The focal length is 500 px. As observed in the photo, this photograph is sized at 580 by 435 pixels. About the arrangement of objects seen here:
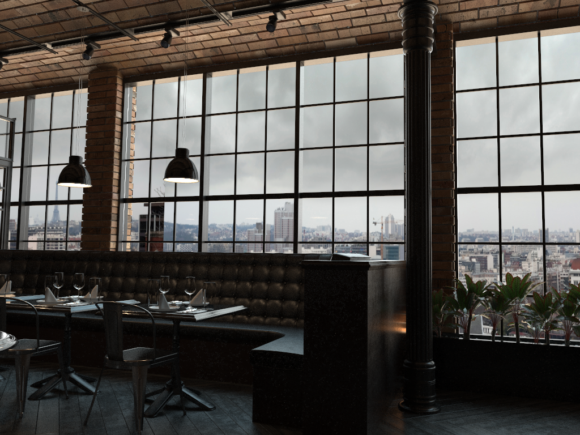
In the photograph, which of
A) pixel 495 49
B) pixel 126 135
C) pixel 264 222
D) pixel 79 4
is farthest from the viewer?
pixel 126 135

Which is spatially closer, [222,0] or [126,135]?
[222,0]

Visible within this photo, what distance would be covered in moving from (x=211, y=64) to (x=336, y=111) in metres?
1.73

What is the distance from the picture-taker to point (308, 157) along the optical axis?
18.9 ft

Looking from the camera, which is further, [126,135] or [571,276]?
[126,135]

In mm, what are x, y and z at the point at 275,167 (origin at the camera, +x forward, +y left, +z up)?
(5890, 169, 588)

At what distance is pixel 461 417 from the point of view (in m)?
3.73

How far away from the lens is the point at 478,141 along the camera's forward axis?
16.8 feet

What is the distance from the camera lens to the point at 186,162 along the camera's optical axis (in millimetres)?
4017

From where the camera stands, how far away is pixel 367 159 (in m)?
5.51

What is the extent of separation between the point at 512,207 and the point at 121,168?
4.72 meters

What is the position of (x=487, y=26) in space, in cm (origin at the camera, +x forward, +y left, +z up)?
(510, -201, 193)

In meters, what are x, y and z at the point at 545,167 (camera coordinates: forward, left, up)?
(4.90, -2.49, 0.48)

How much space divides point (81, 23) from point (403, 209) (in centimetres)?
390

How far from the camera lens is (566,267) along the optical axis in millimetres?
4773

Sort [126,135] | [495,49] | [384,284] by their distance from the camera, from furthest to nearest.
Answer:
[126,135] > [495,49] > [384,284]

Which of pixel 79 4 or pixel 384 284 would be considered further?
pixel 79 4

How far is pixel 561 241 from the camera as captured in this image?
4805 millimetres

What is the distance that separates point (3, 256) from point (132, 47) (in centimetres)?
303

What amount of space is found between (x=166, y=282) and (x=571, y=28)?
4.49 metres

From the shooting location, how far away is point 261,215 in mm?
5905

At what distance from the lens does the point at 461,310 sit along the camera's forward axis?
5.07 m

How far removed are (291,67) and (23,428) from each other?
4463mm
